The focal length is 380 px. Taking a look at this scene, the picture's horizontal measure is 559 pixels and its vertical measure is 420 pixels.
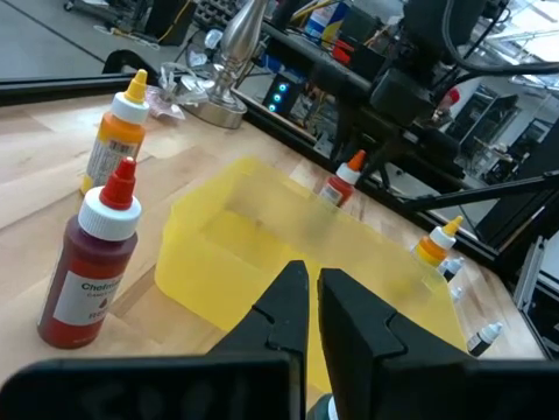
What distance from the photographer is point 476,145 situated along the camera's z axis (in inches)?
165.77

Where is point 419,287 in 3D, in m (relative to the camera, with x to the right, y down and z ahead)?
(0.154, 0.085, 0.409)

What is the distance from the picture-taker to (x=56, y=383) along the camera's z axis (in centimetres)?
3.5

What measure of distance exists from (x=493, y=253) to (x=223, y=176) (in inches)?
27.14

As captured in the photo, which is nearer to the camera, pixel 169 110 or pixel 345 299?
pixel 345 299

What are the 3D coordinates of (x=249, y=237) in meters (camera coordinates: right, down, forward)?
(-0.034, 0.031, 0.430)

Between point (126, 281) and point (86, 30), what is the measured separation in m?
4.08

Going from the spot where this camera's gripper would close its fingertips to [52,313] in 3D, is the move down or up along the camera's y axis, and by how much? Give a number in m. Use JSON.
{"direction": "down", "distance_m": 0.038}

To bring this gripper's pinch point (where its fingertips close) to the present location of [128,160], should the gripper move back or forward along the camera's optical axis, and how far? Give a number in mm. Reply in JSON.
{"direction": "forward", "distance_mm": 78}

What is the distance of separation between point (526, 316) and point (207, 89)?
71.6 cm

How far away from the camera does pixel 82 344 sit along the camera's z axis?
0.745 feet

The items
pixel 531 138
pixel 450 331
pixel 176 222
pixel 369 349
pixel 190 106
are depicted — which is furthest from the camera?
pixel 531 138

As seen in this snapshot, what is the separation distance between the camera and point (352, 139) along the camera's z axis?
462 millimetres

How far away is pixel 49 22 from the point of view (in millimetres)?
3276

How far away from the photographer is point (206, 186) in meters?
0.34

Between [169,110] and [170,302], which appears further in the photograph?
[169,110]

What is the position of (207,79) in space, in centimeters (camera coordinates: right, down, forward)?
(-13.1, -23.9, 69.6)

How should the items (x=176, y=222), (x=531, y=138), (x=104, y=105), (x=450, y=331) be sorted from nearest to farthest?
(x=176, y=222) → (x=450, y=331) → (x=104, y=105) → (x=531, y=138)

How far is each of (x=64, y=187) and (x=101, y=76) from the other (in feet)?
0.89

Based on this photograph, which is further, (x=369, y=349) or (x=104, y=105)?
(x=104, y=105)

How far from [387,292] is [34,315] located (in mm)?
338

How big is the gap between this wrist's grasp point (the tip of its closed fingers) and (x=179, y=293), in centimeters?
20.7

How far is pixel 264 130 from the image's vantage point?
0.79m

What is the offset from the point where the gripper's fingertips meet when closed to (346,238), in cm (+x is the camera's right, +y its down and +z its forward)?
(6.6, 1.3, 32.3)

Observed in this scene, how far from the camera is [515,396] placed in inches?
1.43

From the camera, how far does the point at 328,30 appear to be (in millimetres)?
1513

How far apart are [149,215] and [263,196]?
5.07 inches
